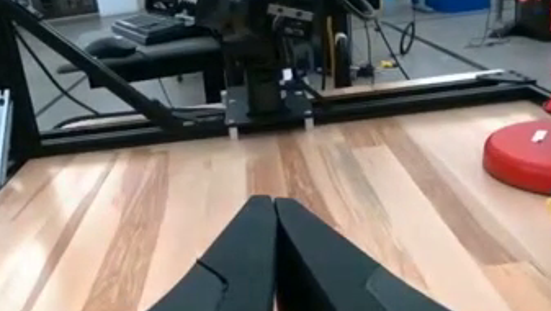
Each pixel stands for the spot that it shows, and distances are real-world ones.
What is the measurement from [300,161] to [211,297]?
23.06 inches

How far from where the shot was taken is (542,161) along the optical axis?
530 mm

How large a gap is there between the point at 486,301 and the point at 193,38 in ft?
3.154

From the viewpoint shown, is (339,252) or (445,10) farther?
(445,10)

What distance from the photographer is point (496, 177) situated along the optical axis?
1.841 feet

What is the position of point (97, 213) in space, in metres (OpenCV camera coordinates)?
(-0.192, 0.063, 0.563)

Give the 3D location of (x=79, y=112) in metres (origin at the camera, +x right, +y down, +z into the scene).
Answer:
(-0.332, -0.073, 0.875)

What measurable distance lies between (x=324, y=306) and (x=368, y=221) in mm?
440

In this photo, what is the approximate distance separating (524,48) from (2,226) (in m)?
4.252

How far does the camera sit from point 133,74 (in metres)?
1.107

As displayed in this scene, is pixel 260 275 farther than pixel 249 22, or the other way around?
pixel 249 22

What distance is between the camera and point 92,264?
0.473 metres

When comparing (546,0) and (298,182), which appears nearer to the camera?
(298,182)

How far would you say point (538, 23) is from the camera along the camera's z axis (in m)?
4.364

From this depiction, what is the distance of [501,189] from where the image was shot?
1.768 feet

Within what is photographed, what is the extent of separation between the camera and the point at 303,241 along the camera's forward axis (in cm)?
8.6

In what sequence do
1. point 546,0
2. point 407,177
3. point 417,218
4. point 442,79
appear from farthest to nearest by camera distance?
point 546,0, point 442,79, point 407,177, point 417,218

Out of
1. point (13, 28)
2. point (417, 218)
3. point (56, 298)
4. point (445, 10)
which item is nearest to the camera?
point (56, 298)

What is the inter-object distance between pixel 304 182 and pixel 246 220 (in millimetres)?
503

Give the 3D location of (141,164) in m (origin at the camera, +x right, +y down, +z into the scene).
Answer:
(-0.175, 0.012, 0.685)

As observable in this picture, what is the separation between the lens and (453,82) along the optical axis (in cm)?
84.1

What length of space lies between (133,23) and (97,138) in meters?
0.699

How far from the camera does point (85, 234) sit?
52.2 centimetres
